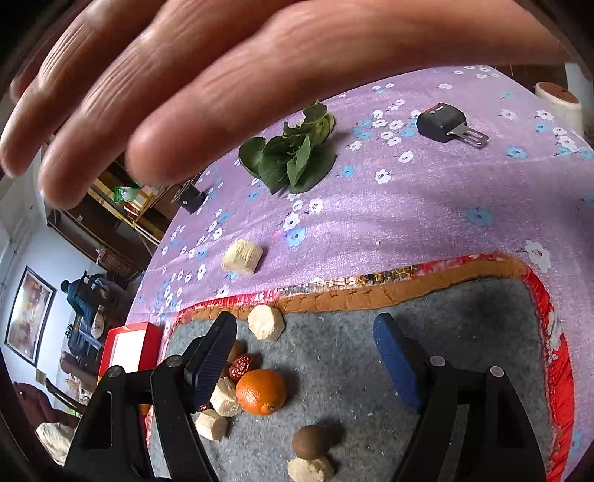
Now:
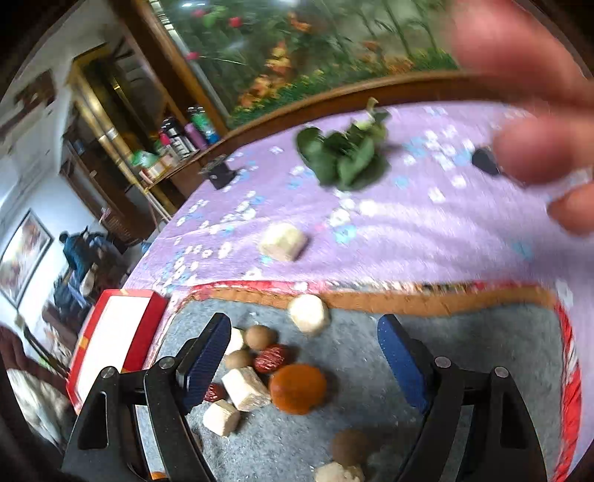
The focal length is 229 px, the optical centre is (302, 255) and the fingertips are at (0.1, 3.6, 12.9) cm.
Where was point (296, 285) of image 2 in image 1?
[256, 296]
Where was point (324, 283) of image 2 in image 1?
[277, 290]
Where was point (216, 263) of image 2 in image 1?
[195, 286]
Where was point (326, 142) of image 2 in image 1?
[267, 150]
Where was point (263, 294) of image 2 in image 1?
[231, 309]
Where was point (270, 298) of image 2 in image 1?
[236, 311]
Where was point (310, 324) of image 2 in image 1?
[265, 331]
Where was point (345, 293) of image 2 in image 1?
[294, 297]
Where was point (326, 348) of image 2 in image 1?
[285, 351]
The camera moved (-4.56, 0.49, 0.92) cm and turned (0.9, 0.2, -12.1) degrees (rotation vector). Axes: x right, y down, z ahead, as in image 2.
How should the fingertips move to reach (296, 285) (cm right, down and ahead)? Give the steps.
Match in image 1: (256, 296)
Lens distortion: small
Corrected for the turn = (256, 296) rotated by (-0.9, -0.2, 12.1) degrees = (247, 289)
Disparity in x = 247 - 296 = -49 px
Pixels from centre = 247 - 302 = -55 px
Depth = (focal length × move right - pixels from centre × move ahead) / disparity = (229 × (-4.56) - (-55) × 0.92) / (-49) = (-1044.24 - (-50.6)) / (-49) = -993.64 / (-49) = 20.3 cm
Right of the camera = (x - centre x) × depth / focal length = (296 - 302) × 20.3 / 229 = -0.5 cm
Down from the camera = (y - centre y) × depth / focal length = (285 - 255) × 20.3 / 229 = 2.7 cm
From the fingertips = (right, down, depth) - fingertips = (-0.5, 2.7, 20.3) - (0.1, 3.6, 12.9) = (-0.6, -0.9, 7.4) cm
Between the fingers? no
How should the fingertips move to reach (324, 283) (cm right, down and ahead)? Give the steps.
Match in image 1: (277, 290)
Lens distortion: small
Corrected for the turn = (277, 290) rotated by (-0.9, -0.2, 12.1) degrees = (269, 288)
Disparity in x = 269 - 324 = -55 px
Pixels from centre = 269 - 302 = -33 px
Depth = (focal length × move right - pixels from centre × move ahead) / disparity = (229 × (-4.56) - (-33) × 0.92) / (-55) = (-1044.24 - (-30.36)) / (-55) = -1013.88 / (-55) = 18.4 cm
Right of the camera = (x - centre x) × depth / focal length = (324 - 302) × 18.4 / 229 = 1.8 cm
Down from the camera = (y - centre y) × depth / focal length = (283 - 255) × 18.4 / 229 = 2.2 cm
From the fingertips = (right, down, depth) - fingertips = (1.8, 2.2, 18.4) - (0.1, 3.6, 12.9) = (1.7, -1.4, 5.5) cm
Between the fingers? no
